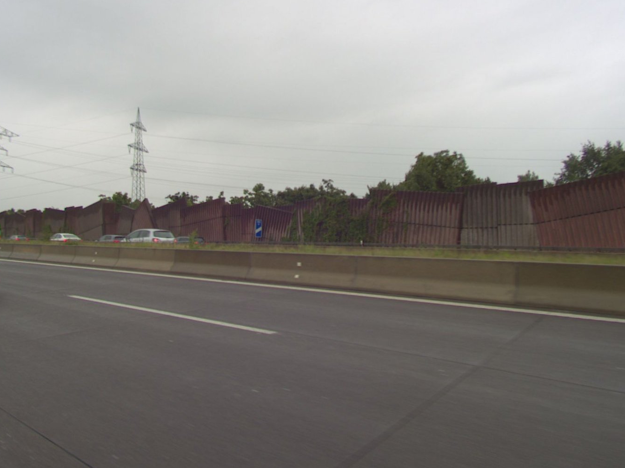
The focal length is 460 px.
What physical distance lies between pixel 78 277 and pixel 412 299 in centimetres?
1071

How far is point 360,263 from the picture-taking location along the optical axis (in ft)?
37.2

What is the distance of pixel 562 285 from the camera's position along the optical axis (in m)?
8.93

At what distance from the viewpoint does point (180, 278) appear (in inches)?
538

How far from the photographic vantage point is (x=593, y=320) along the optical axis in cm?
793

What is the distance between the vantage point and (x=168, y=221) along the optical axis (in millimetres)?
49051

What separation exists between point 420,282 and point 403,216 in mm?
23457

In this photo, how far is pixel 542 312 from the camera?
859cm

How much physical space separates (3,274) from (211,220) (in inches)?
1153

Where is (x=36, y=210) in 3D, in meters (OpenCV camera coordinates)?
(-43.79, -3.56, 69.30)

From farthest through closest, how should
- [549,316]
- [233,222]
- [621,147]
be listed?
[621,147], [233,222], [549,316]

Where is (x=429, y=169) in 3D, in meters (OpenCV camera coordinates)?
(9.06, -4.92, 37.41)

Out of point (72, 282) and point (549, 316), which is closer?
point (549, 316)

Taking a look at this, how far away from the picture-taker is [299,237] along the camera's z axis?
3860 centimetres

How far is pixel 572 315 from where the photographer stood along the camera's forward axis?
8.16 metres

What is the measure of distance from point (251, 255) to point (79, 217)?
183ft

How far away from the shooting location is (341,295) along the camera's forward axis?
34.0 feet

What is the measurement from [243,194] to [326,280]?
1828 inches

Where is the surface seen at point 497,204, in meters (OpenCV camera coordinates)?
(11.39, -1.81, 30.21)

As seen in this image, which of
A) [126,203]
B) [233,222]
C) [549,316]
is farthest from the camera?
[126,203]

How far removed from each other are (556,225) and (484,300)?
71.1 feet

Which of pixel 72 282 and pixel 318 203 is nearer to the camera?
pixel 72 282

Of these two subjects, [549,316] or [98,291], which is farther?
[98,291]
